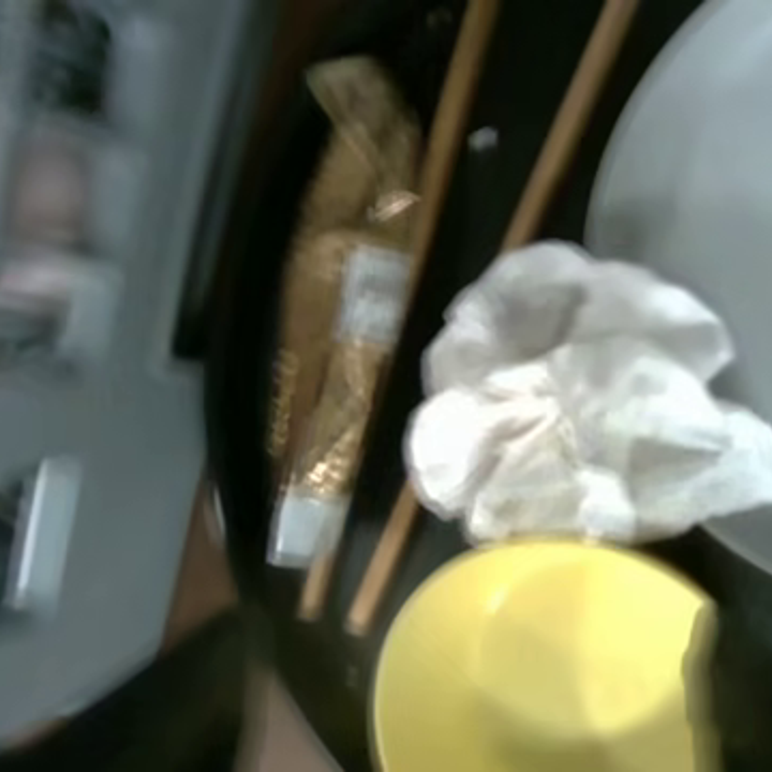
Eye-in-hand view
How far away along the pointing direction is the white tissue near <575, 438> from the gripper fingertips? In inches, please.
3.4

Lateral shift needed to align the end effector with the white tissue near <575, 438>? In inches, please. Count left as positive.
-1.0

